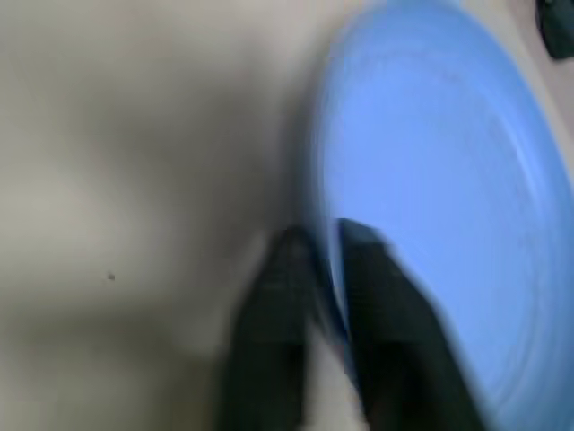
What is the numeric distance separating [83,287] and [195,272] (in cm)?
2.6

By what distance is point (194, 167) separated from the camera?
10.2cm

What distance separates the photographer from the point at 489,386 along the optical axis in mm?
148

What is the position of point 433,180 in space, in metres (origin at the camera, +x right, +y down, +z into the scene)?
(0.070, -0.016, 0.164)

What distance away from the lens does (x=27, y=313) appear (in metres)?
0.074

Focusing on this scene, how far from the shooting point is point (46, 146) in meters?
0.082

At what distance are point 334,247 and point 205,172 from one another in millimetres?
43

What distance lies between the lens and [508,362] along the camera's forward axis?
0.523 feet

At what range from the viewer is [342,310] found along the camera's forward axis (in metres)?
0.083

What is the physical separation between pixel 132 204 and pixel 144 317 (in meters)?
0.028

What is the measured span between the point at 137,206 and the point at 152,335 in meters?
0.032

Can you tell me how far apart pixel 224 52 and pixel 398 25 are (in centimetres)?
7.7

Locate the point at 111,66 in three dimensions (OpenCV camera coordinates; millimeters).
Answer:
(-46, -40, 95)

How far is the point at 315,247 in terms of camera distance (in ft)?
0.311

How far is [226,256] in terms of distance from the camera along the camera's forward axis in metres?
0.101

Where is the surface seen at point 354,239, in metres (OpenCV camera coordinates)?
(0.017, 0.006, 0.084)

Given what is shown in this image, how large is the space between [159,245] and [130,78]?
47 mm

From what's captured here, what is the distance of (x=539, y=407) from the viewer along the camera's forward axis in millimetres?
156

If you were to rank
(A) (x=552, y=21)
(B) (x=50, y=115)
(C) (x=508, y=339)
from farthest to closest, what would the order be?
1. (A) (x=552, y=21)
2. (C) (x=508, y=339)
3. (B) (x=50, y=115)

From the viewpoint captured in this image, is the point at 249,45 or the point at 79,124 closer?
the point at 79,124

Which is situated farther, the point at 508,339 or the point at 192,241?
the point at 508,339

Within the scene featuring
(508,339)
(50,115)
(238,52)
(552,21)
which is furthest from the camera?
(552,21)

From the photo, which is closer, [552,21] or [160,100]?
[160,100]
